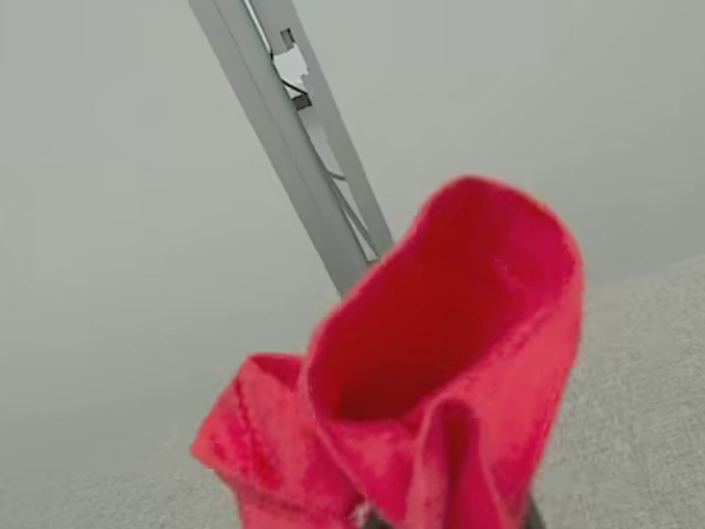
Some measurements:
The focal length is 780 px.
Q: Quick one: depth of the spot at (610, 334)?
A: 35.6 centimeters.
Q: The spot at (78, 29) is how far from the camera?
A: 68.4 centimeters.
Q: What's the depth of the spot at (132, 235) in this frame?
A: 74.6 centimeters.
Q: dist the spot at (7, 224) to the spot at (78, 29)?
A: 19.4 centimeters.
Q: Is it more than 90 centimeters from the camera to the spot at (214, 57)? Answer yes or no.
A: No.
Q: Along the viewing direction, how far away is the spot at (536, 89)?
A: 65.1 centimeters.
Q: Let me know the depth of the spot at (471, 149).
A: 67.8 centimeters.
